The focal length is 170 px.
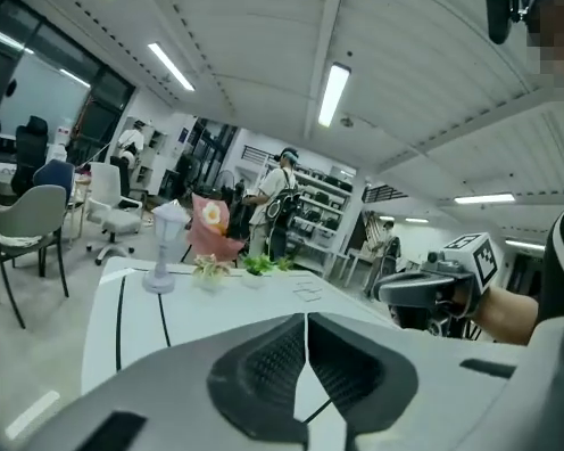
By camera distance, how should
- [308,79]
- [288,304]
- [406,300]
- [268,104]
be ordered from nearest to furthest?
[406,300]
[288,304]
[308,79]
[268,104]

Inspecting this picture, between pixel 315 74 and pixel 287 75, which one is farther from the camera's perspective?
pixel 287 75

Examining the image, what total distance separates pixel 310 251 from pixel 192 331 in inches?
160.29

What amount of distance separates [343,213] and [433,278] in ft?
12.06

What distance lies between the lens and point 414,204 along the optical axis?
14.381 feet

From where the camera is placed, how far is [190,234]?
82.21 inches

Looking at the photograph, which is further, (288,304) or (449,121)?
(449,121)

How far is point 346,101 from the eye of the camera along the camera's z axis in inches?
85.88

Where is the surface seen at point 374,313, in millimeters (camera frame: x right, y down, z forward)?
(367, 359, 584)

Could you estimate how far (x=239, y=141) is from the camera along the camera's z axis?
16.227 ft

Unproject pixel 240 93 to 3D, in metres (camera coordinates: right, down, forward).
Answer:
(-0.893, -2.635, 2.984)

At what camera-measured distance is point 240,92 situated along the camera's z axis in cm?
294.2

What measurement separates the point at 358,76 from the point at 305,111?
1377 millimetres

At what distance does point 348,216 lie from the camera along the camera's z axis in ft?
12.07

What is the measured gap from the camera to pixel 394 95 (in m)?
1.61

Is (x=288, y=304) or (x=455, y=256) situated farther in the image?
(x=288, y=304)

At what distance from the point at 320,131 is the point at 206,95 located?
9.009ft

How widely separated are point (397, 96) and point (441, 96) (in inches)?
22.01

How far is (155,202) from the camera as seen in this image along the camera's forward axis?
393.5 centimetres

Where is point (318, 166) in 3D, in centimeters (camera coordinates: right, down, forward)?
(105.8, -172.9, 481.3)

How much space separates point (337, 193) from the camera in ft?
11.93

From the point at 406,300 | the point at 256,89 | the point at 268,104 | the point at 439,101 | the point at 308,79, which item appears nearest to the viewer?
the point at 406,300

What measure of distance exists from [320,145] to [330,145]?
0.25 metres
